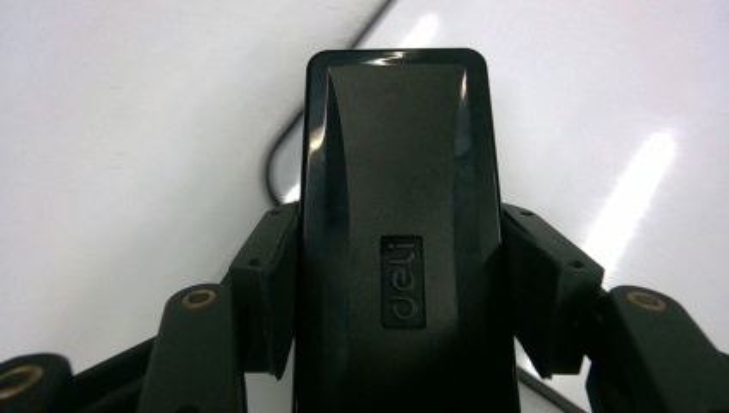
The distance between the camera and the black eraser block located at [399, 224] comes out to 0.08 meters.
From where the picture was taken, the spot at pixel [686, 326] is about 0.06 meters away.
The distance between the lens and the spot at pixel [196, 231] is 0.13 meters.
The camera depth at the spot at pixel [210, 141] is 0.14 meters.
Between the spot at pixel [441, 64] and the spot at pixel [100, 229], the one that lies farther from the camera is the spot at pixel [100, 229].
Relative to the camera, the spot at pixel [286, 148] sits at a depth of 0.13 meters.
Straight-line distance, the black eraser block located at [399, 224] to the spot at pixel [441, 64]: 0.04 meters.
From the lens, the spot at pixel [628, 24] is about 0.13 meters away.
